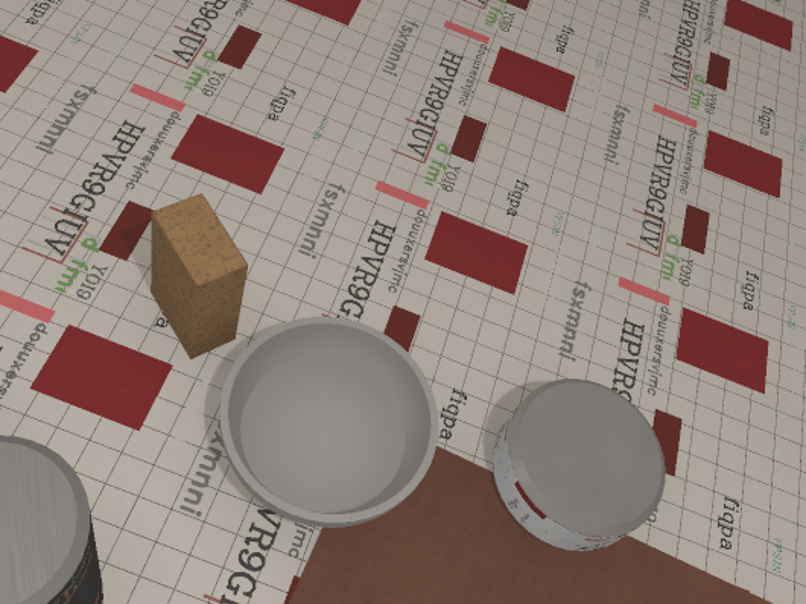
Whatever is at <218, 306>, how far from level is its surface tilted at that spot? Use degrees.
90

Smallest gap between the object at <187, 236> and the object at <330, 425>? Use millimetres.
17

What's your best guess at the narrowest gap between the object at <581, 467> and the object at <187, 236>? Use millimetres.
150

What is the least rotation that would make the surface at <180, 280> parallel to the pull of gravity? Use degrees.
0

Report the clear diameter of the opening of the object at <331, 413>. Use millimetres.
101

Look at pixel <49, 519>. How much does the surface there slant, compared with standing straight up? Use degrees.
90

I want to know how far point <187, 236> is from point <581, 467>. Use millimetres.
225

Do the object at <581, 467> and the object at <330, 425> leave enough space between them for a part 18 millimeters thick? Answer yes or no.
yes

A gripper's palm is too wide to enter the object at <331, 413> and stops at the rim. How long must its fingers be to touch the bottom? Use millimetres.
23

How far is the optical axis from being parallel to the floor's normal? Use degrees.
33

